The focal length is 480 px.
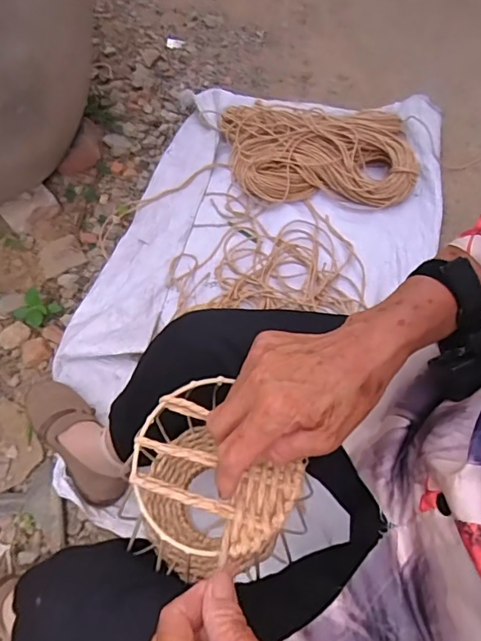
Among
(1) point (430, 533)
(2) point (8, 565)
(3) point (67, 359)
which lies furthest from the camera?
(3) point (67, 359)

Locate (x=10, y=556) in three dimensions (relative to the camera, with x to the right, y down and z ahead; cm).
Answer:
(-36.3, 36.8, 84.5)

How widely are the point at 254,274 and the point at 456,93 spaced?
870 mm

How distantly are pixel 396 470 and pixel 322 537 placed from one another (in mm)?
452

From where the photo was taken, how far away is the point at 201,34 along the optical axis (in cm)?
169.2

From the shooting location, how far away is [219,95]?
1398 mm

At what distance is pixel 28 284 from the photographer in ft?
3.71

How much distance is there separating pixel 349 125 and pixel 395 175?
0.746 feet

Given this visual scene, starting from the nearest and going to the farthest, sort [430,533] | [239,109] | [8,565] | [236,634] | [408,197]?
[236,634] → [430,533] → [8,565] → [408,197] → [239,109]

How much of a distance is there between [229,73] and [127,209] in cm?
70.9

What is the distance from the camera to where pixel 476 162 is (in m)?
1.21

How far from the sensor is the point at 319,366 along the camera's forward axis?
315 millimetres

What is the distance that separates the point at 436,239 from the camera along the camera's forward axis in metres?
1.08

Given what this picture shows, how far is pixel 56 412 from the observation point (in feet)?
2.80

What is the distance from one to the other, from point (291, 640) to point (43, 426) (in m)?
0.61

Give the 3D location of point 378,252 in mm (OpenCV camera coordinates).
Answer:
(319, -160, 1087)

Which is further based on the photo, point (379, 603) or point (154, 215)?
point (154, 215)

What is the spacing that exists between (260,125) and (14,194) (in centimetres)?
64.7

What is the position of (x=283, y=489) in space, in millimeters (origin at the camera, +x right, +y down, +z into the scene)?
(31, 114, 345)

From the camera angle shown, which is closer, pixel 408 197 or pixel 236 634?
pixel 236 634

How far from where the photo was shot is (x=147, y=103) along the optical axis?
4.733 feet

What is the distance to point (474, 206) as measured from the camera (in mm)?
1144

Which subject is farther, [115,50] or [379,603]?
[115,50]
